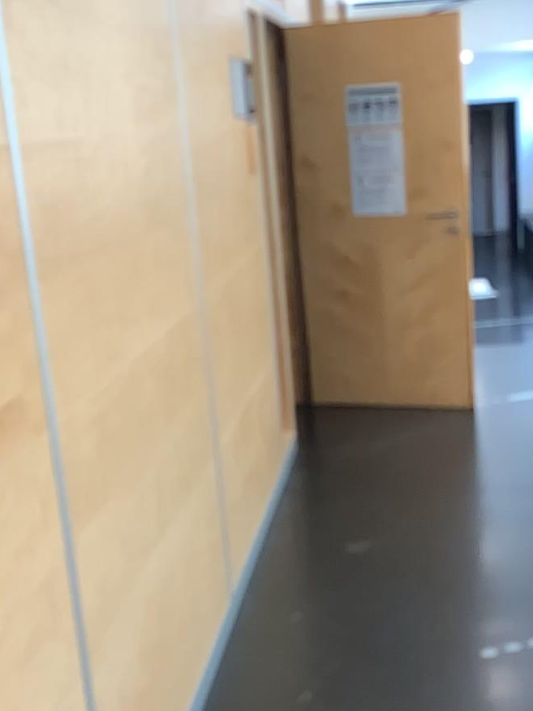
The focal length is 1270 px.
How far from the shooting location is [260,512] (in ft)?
15.4

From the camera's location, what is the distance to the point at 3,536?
2.06m

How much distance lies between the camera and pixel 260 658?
147 inches

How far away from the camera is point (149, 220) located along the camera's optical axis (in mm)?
3226

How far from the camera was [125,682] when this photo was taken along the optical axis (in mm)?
2712

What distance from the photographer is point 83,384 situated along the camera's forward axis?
255cm

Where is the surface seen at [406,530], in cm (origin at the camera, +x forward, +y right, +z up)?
(470, 52, -65)

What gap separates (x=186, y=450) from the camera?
11.5 feet

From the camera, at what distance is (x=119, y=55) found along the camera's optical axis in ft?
9.94

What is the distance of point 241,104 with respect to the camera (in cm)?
502
